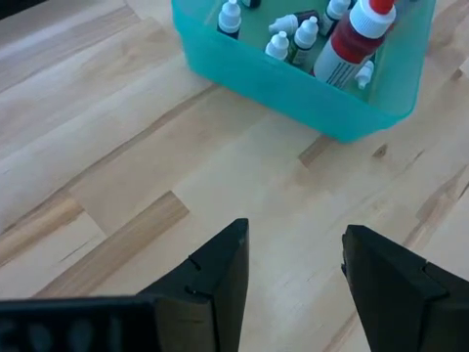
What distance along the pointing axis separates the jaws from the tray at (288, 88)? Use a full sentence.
Measured along the approach axis, the fingertips are short of the tray at (288, 88) by 14.6 centimeters.
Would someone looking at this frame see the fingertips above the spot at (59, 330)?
Yes.
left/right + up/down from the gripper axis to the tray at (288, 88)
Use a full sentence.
In the tool frame, pointing the fingers straight at the tray at (288, 88) calls for a shift of 0.2 centimeters right and 3.8 centimeters up.
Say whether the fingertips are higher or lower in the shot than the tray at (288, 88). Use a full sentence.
The fingertips are lower in the shot.
